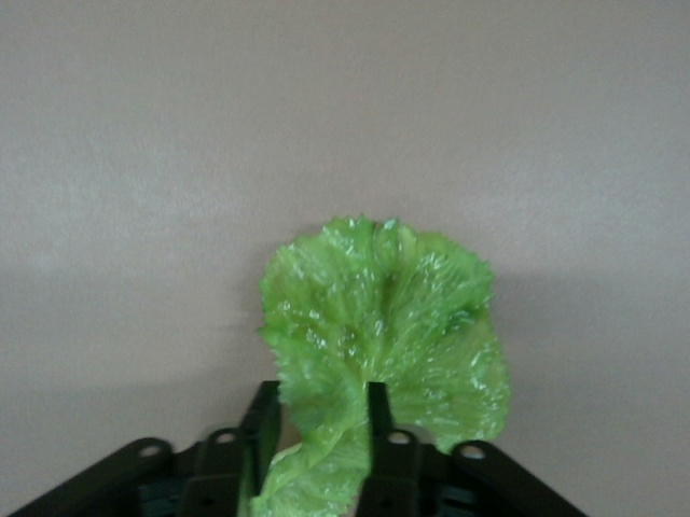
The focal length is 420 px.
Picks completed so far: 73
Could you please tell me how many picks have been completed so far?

So far, 73 picks have been completed.

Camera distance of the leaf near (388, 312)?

7.2 inches.

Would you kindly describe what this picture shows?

A crinkled, shiny lettuce leaf lies on a plain greyish-beige surface, with two gripper fingers reaching in from the bottom of the view.

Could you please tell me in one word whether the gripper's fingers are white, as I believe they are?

Black.

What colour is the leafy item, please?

Bright green.

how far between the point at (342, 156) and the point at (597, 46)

5.6 inches.

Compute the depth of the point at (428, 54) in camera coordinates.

7.9 inches.

